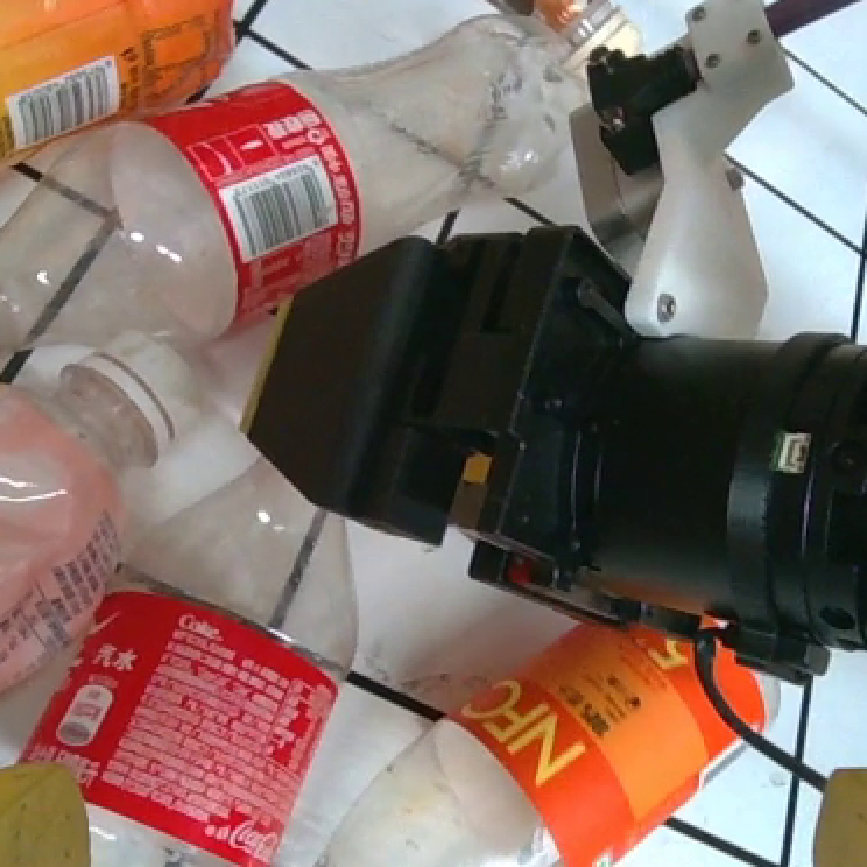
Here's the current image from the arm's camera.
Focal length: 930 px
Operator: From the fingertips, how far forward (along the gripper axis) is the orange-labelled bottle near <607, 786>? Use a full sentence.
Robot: Moving straight along its axis, the tool tip reaches the level of the orange-labelled bottle near <607, 786> after 4.1 inches.
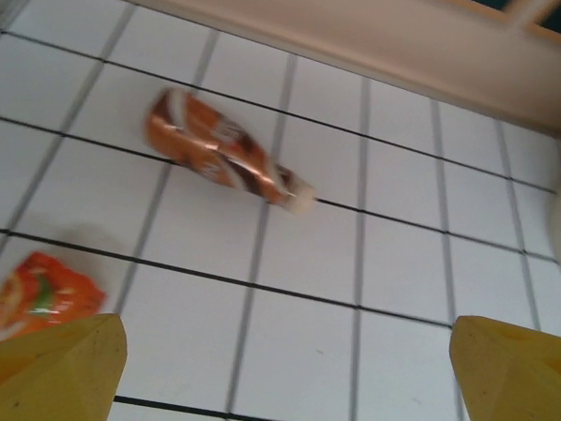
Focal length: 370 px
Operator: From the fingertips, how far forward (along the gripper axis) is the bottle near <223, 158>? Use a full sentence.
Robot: Moving straight along its axis, the tool tip reaches the level of the bottle near <223, 158> after 9.1 inches.
